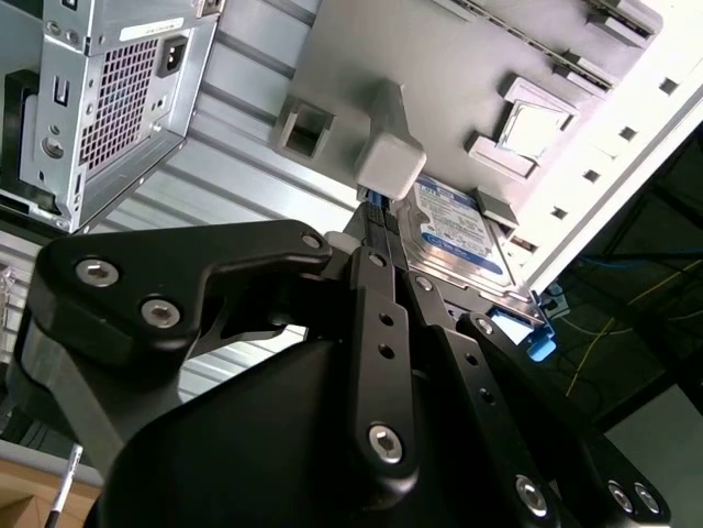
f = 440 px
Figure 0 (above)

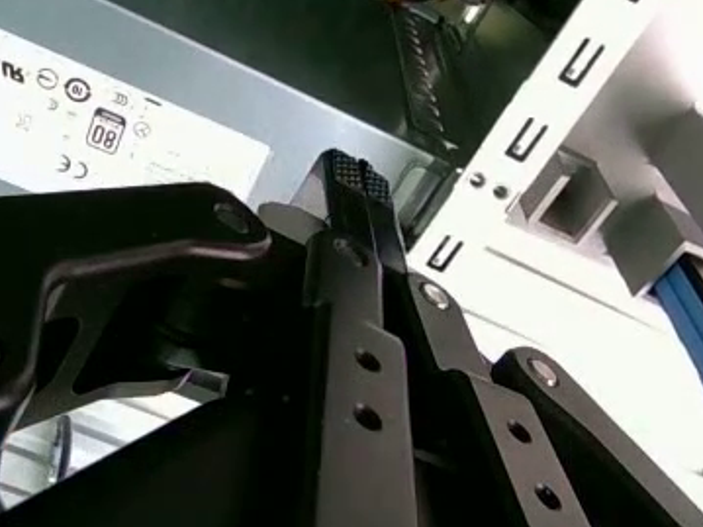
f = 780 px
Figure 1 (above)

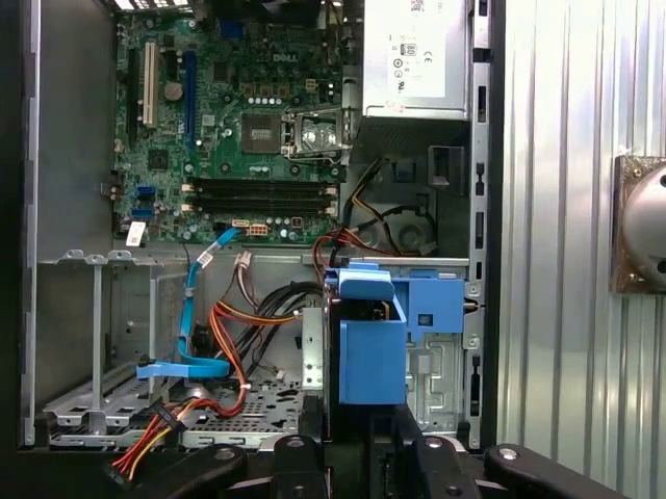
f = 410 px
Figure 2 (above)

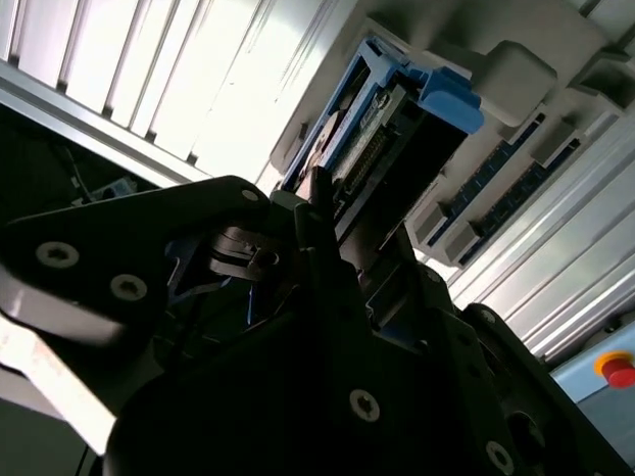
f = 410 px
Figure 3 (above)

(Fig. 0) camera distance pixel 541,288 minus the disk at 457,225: 12.9 centimeters
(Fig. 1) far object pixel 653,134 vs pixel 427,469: Pixel 653,134
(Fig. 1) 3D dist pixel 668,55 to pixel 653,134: 3.8 centimeters
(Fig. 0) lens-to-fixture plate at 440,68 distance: 31.6 centimeters
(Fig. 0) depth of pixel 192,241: 9.1 centimeters
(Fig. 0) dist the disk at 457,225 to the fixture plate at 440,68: 11.9 centimeters
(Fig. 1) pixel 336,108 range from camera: 20.3 centimeters
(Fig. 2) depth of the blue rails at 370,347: 12.4 centimeters
